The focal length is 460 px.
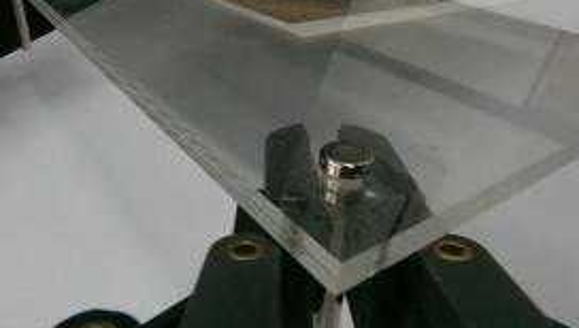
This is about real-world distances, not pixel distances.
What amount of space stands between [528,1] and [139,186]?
0.746 feet

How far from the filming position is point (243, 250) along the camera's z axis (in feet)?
0.24

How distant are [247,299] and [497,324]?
31mm

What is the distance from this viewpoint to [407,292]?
2.98 inches

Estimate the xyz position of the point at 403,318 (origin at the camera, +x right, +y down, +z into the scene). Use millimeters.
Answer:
(19, 25, 77)

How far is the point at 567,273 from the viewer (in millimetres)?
142

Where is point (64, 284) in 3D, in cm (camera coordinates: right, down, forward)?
(-9.0, 4.8, 18.5)

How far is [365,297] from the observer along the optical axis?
78 mm

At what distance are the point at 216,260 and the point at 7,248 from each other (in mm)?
183

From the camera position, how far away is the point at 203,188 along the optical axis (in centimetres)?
20.7

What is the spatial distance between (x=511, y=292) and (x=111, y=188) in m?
0.20

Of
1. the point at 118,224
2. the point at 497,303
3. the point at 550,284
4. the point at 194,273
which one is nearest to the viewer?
the point at 497,303

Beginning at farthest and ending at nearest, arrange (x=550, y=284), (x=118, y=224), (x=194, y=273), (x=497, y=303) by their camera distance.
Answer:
(x=118, y=224), (x=194, y=273), (x=550, y=284), (x=497, y=303)

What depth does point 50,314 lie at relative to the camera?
176 millimetres

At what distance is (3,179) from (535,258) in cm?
25.5

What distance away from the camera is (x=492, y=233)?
0.16 meters

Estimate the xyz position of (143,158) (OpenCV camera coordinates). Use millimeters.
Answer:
(-74, -3, 232)

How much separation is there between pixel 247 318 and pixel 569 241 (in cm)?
13.1

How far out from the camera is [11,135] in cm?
28.0

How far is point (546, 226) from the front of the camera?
0.508ft

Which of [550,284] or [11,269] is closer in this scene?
[550,284]

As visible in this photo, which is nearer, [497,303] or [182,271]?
[497,303]

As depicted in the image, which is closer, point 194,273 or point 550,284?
point 550,284
